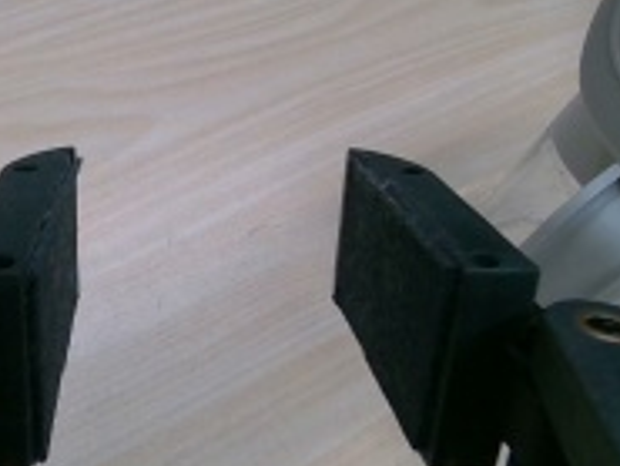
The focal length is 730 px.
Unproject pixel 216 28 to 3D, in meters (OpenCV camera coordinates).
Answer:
(-0.040, -0.087, 0.305)

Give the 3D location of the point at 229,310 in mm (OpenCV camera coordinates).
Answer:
(-26, 24, 227)

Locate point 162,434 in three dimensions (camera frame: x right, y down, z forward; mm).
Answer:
(-41, 55, 197)

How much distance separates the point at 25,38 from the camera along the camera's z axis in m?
0.265

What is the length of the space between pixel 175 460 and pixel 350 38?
0.207 m

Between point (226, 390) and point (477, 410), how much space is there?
13.0 cm

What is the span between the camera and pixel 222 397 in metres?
0.210

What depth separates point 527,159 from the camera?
0.749 ft

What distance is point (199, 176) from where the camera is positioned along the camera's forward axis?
0.255 m

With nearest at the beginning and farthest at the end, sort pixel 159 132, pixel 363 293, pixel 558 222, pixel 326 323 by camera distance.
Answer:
pixel 363 293
pixel 558 222
pixel 326 323
pixel 159 132

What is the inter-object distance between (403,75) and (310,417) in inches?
6.64

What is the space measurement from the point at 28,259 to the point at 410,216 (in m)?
0.048

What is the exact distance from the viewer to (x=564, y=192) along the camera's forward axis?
209 mm

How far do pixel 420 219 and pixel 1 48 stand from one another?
21.9cm

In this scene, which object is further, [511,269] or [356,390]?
[356,390]

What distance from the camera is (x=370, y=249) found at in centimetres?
10.9

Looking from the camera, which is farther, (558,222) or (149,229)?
(149,229)

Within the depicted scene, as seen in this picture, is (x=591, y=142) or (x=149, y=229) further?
(x=149, y=229)

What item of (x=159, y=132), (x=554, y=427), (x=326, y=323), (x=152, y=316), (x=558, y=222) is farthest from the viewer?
(x=159, y=132)

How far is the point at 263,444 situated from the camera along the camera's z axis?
206 mm

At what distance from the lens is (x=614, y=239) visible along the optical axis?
0.573 ft

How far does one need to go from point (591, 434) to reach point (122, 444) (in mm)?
149

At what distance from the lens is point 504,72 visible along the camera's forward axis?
35.0cm
